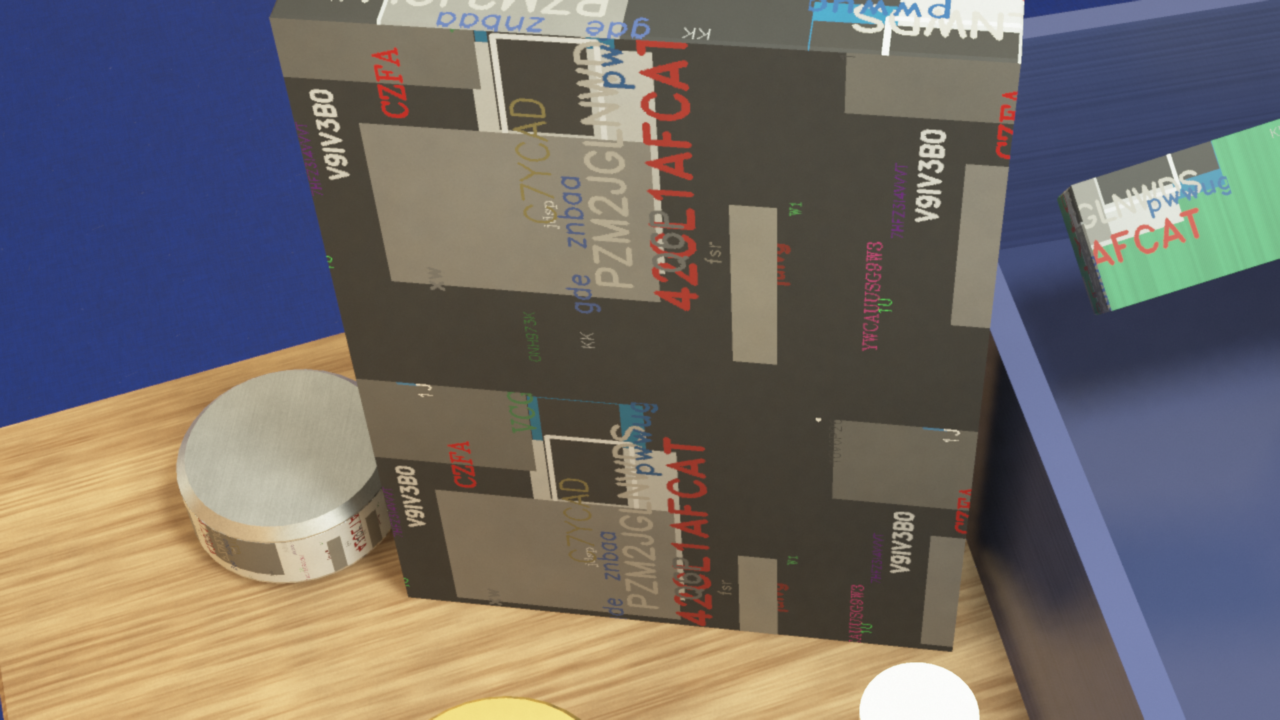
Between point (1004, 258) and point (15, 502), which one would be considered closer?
point (15, 502)

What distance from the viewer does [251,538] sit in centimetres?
76.1

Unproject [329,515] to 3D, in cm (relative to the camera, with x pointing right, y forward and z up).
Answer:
(-11.6, 76.3, -5.8)

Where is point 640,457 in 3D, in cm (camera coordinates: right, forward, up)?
(0.0, 69.0, -3.3)

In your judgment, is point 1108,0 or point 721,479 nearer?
point 721,479

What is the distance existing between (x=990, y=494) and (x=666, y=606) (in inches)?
4.95

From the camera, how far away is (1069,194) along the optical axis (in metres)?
0.717

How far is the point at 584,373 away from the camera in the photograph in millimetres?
661

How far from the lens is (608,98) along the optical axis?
56.9cm

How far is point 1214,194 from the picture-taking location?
2.319ft

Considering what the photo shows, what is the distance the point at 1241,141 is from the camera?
0.706 meters

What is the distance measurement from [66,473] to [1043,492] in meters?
0.399

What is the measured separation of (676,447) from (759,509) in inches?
1.61

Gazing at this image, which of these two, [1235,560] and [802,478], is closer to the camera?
[802,478]

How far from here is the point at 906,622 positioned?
73.9 cm

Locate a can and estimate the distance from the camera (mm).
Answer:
(284, 477), 775 mm

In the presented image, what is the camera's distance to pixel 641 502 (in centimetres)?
70.9

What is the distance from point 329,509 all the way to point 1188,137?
383 millimetres
